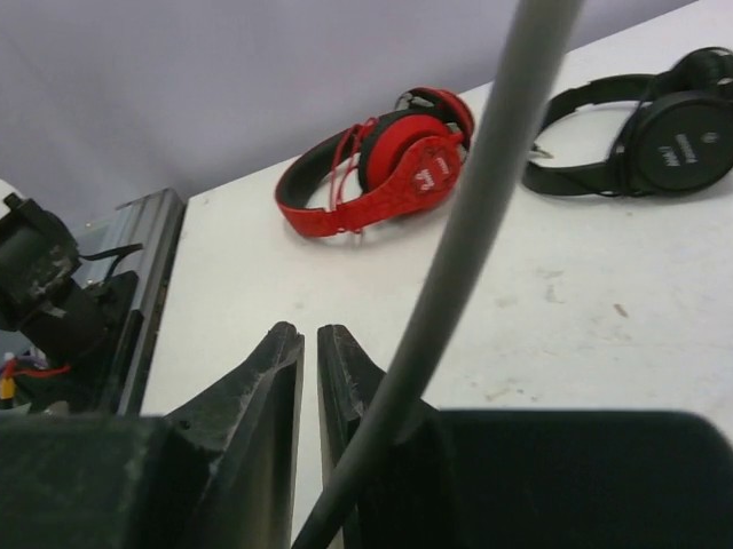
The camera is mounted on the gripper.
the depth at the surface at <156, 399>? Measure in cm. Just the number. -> 38.0
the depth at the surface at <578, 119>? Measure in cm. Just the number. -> 49.6
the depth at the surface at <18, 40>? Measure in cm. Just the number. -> 53.4
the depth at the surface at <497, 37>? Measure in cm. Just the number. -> 62.7
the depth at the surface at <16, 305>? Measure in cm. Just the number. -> 35.9
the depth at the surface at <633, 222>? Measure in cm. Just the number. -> 37.7
